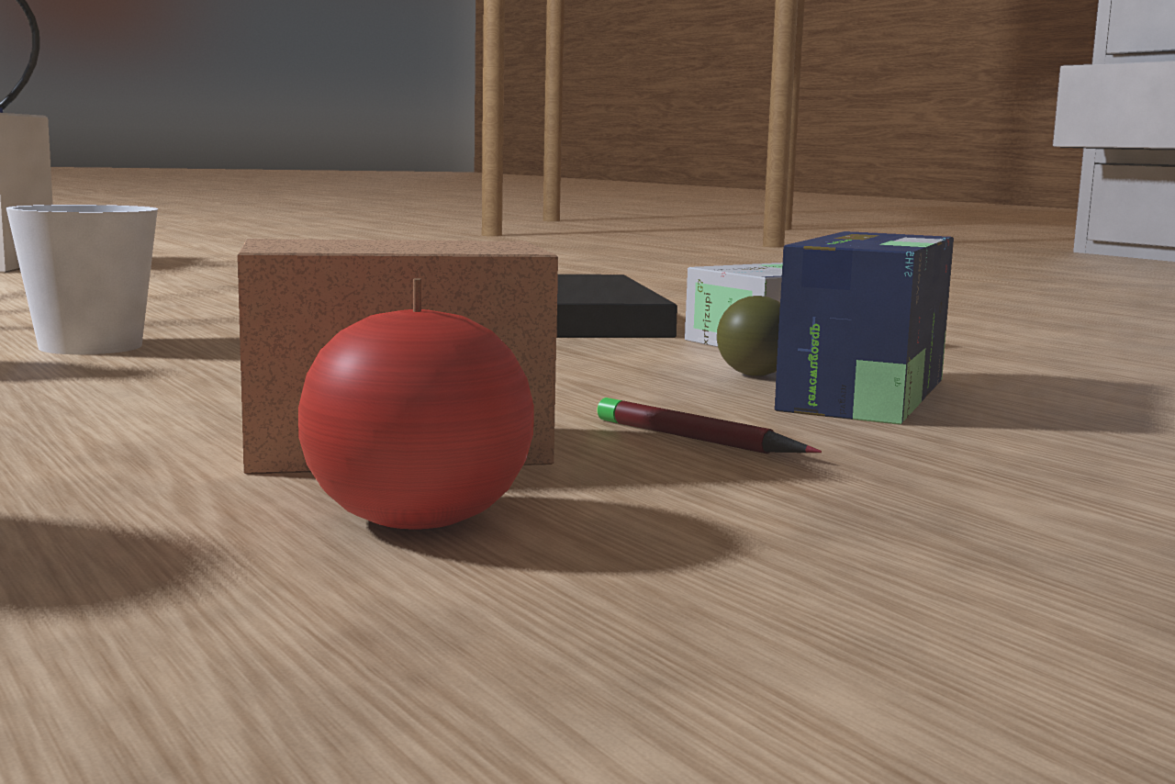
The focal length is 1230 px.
Prompt: i need the depth for the pen near (699, 427)
Use metres. Reply in plain English.
Response: Maybe 0.514 m.

Prompt: Is the ball near (750, 335) less than 0.32 m out from the lens? (Y/N)
Response: N

Prompt: From where this photo was taken, how far away is the box near (862, 324), in metres? Reply in plain English.
Response: Approximately 0.559 m.

